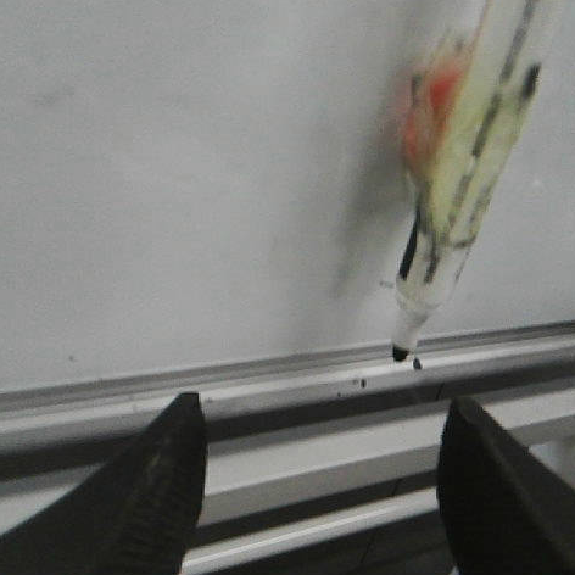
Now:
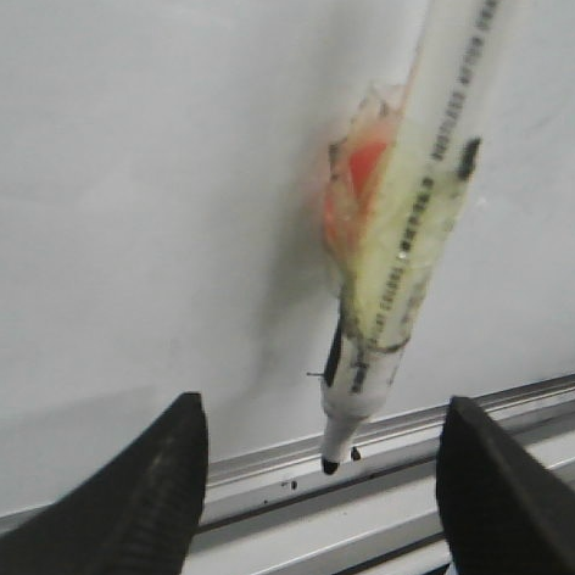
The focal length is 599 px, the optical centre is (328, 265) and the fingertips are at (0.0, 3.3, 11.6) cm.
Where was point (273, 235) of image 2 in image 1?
[360, 155]
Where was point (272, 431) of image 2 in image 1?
[347, 332]
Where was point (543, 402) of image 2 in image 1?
out of view
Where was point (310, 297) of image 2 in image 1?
[386, 214]
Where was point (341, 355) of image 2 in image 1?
[416, 251]
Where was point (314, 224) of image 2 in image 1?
[396, 145]
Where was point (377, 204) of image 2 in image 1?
[452, 119]
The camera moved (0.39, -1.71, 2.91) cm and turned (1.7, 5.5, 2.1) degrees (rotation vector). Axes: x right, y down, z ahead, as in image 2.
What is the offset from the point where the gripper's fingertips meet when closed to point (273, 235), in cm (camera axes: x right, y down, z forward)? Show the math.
Same point in image 1: (360, 155)
Lens distortion: small
Corrected for the turn = (360, 155) rotated by (-1.7, -5.5, -2.1) degrees = (299, 173)
Parallax in y = 173 - 235 = -62 px
Pixels from centre = 173 - 265 = -92 px
Depth = (focal length * move down - pixels from centre * move ahead) / parallax = (599 * (-1.71) - (-92) * 2.91) / (-62) = (-1024.29 - (-267.72)) / (-62) = -756.57 / (-62) = 12.2 cm
Right of the camera = (x - centre x) * depth / focal length = (273 - 328) * 12.2 / 599 = -1.1 cm
Down from the camera = (y - centre y) * depth / focal length = (235 - 265) * 12.2 / 599 = -0.6 cm
Offset = (right, down, depth) - fingertips = (-1.1, -0.6, 12.2) - (0.0, 3.3, 11.6) = (-1.1, -3.9, 0.6) cm
Between the fingers? no
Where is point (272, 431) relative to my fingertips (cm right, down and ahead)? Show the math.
Same point in image 1: (347, 332)
Lens distortion: small
Corrected for the turn = (347, 332) rotated by (-1.7, -5.5, -2.1) degrees = (292, 350)
Parallax in y = 350 - 431 = -81 px
Pixels from centre = 350 - 265 = 85 px
Depth = (focal length * move down - pixels from centre * move ahead) / parallax = (599 * (-1.71) - 85 * 2.91) / (-81) = (-1024.29 - 247.35) / (-81) = -1271.64 / (-81) = 15.7 cm
Right of the camera = (x - centre x) * depth / focal length = (272 - 328) * 15.7 / 599 = -1.5 cm
Down from the camera = (y - centre y) * depth / focal length = (431 - 265) * 15.7 / 599 = 4.4 cm
Offset = (right, down, depth) - fingertips = (-1.5, 4.4, 15.7) - (0.0, 3.3, 11.6) = (-1.5, 1.1, 4.1) cm
Between the fingers? no
